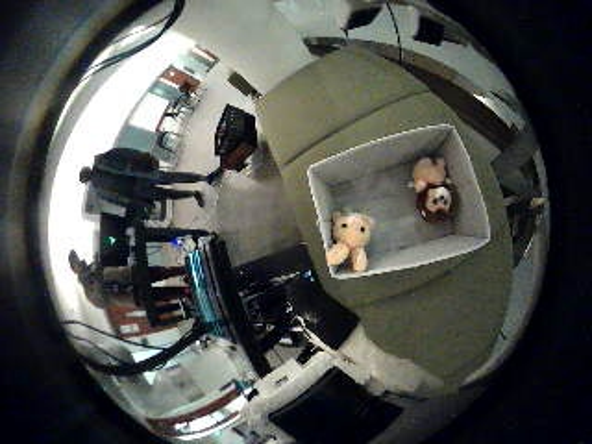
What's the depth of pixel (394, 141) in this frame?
21.7 centimetres
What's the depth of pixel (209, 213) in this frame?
166.7 centimetres
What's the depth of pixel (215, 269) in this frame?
27.9 centimetres
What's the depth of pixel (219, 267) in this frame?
28.7 centimetres
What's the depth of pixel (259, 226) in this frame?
123.6 centimetres
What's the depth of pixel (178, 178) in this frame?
133.6 centimetres
